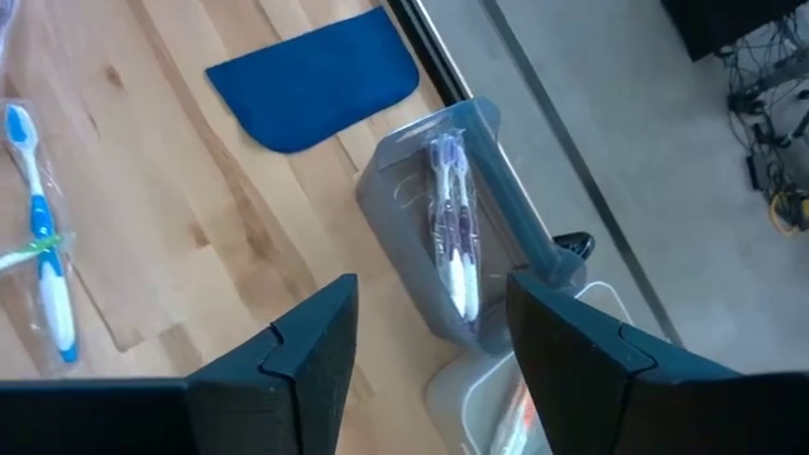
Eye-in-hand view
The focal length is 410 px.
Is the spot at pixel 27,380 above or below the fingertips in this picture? below
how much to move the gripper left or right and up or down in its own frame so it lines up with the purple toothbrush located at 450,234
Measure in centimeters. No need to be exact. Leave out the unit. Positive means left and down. -3, 8
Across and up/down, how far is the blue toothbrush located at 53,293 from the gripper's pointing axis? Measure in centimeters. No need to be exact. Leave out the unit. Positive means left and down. 25, 9
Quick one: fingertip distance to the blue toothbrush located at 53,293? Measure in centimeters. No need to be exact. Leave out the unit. 30
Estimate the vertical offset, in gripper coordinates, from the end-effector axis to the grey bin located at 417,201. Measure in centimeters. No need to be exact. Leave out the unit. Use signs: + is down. 7
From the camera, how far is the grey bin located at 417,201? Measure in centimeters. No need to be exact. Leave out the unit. 41
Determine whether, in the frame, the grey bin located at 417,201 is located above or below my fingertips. above
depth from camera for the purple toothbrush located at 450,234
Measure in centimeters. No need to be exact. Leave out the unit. 37
